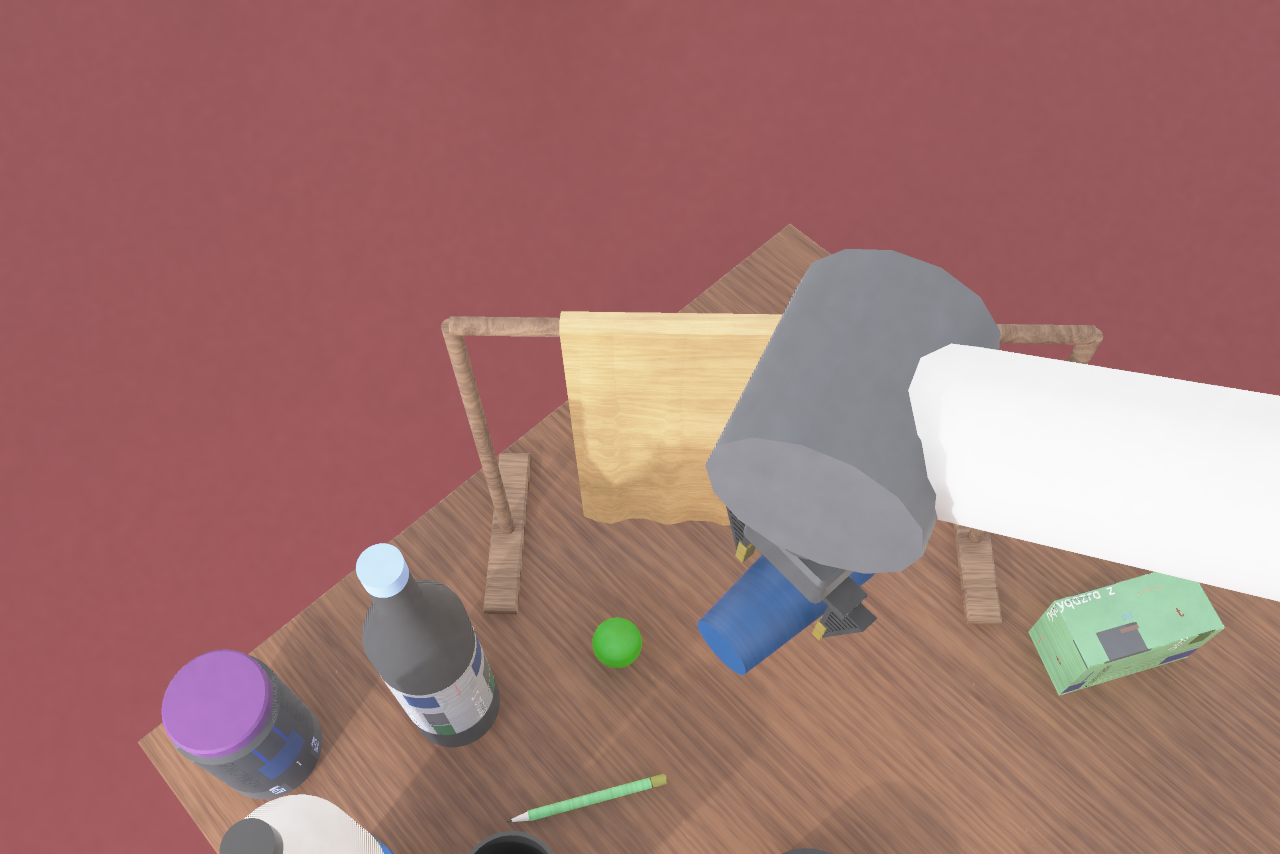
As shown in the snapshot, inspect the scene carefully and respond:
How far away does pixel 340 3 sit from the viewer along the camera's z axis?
8.807 ft

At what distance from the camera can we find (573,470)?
107.0 cm

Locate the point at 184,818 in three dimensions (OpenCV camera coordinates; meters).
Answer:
(-0.711, 0.611, 1.736)

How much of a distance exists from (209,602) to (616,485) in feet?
4.14

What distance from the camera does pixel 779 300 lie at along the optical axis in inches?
45.97

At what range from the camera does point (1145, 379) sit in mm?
450

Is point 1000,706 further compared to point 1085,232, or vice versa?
point 1085,232

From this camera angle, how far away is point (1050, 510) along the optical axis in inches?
17.71

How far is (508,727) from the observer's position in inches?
37.28

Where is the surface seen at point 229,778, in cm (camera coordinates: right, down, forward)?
(-31.4, 26.9, 85.0)

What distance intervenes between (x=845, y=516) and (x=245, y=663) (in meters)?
0.53

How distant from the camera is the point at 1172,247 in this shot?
2.27 metres

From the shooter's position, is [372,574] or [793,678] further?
[793,678]

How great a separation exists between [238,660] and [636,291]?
1.50 m

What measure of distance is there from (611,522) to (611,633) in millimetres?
95

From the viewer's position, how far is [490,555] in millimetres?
1014
